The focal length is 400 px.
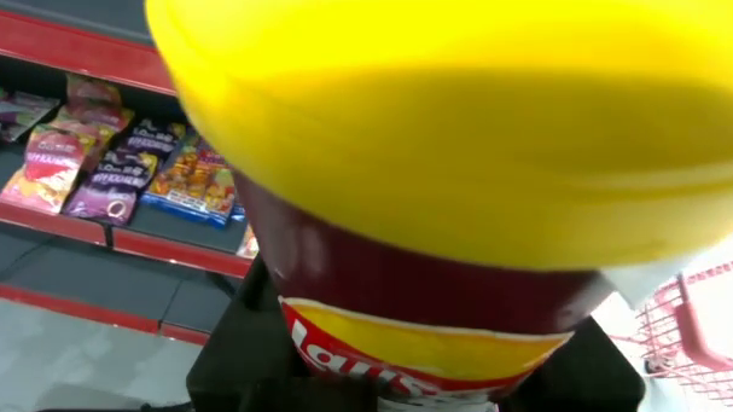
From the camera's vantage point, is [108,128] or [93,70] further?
[108,128]

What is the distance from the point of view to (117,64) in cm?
37.8

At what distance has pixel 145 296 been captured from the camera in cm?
102.9

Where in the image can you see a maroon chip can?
[432, 291]

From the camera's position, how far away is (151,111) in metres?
0.859

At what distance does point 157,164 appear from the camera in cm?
77.5

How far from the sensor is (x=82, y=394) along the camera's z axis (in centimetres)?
98.7

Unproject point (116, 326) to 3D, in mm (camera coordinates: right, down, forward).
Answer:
(-673, 326, 1065)

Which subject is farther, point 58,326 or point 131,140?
point 58,326

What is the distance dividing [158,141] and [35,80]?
1.085ft

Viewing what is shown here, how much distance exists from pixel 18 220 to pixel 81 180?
0.130 m

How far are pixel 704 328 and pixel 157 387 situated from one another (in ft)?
3.737

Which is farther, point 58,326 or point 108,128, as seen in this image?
point 58,326

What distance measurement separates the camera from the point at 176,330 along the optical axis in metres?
1.009

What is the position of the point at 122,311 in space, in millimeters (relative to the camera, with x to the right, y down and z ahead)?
(-618, 267, 1003)

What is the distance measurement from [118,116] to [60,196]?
0.683ft

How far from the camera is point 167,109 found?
84.8cm

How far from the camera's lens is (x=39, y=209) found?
0.713m
